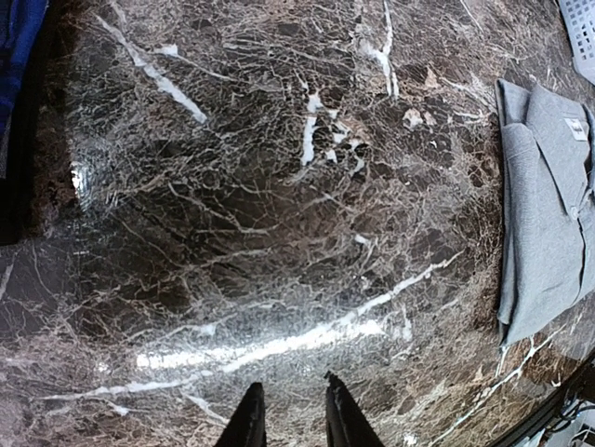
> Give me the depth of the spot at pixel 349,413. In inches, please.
Roughly 2.7 in from the viewpoint.
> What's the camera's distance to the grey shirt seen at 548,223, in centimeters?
Depth: 20.7 cm.
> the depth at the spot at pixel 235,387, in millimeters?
157 mm, roughly.
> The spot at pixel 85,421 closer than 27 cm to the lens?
Yes.
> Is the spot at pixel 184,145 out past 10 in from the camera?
No.
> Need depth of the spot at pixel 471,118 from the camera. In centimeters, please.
Somewhere near 19.8 cm.
